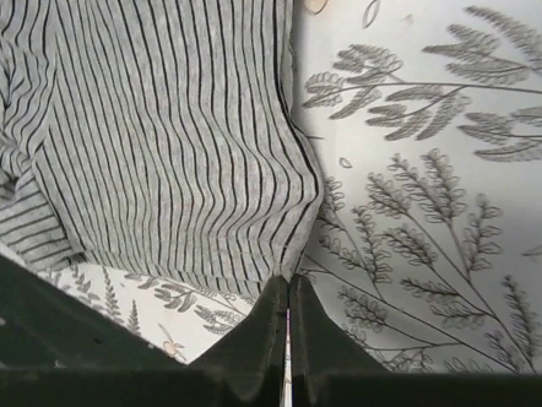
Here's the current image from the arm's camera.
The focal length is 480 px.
Is point (124, 309) nearer than 60 centimeters to the camera or not? -> Yes.
Is point (532, 164) nearer than 20 centimeters to the camera or not? -> Yes.
Is point (278, 38) nearer than 30 centimeters to the camera or not? -> Yes.
Is point (114, 285) nearer than 40 centimeters to the camera or not? -> Yes.
Is point (459, 358) nearer than 9.4 centimeters to the camera or not? -> No.
Is point (110, 23) nearer than 12 centimeters to the camera or not? -> No.
